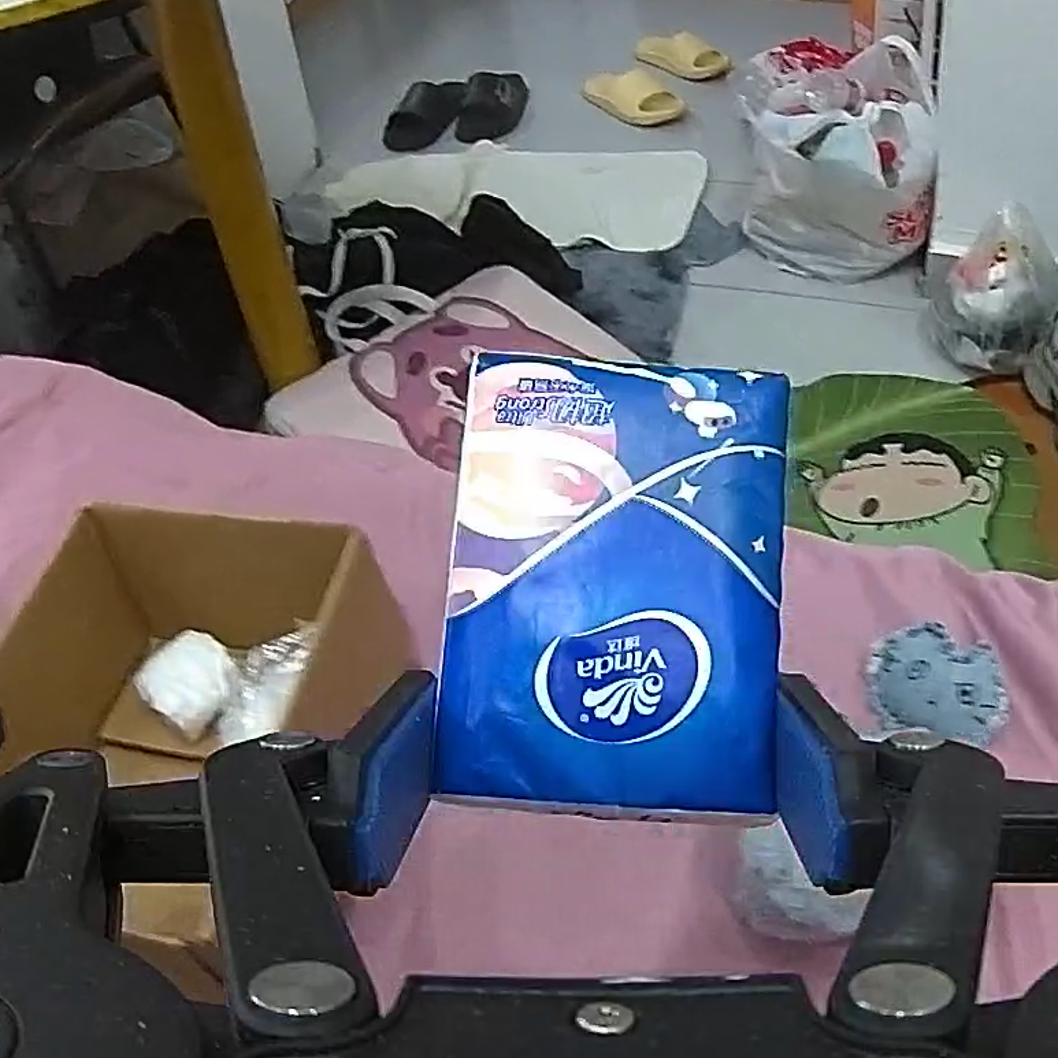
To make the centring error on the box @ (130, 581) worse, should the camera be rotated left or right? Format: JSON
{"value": "right"}
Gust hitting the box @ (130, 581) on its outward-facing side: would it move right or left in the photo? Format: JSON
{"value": "right"}
